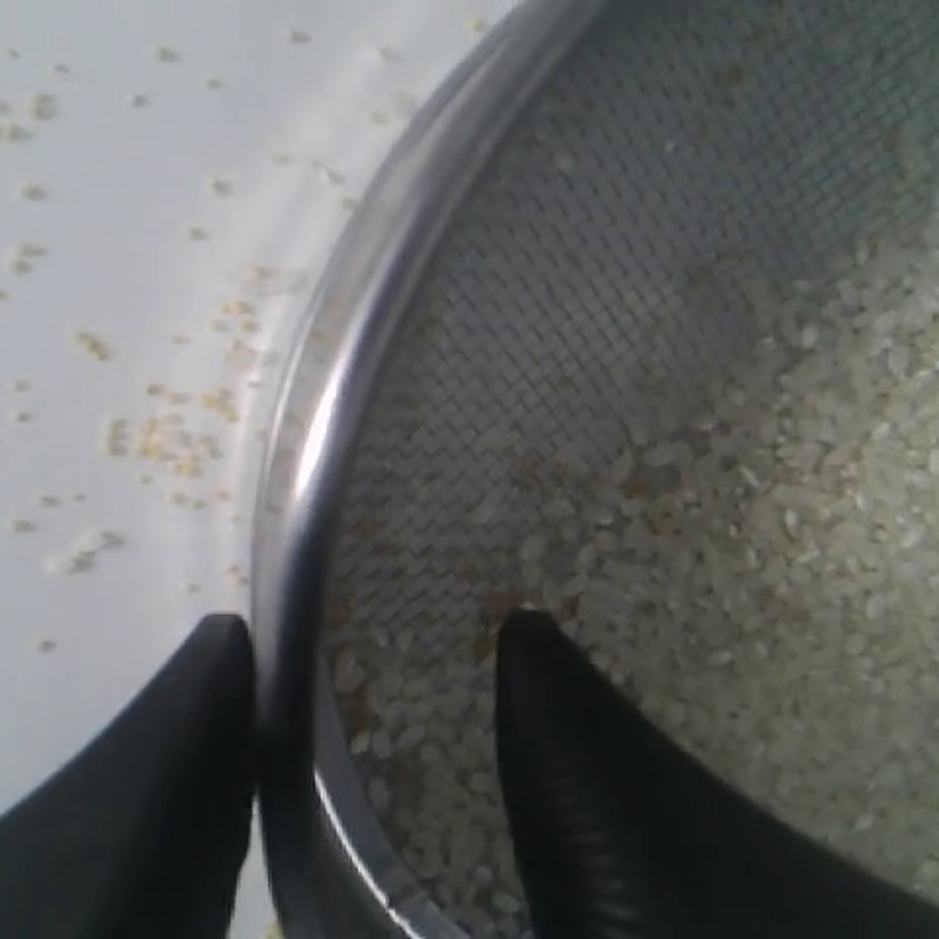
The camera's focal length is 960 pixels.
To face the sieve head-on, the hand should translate 2.6 centimeters right and 4.5 centimeters up.
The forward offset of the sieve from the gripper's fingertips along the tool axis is 3.8 centimeters.
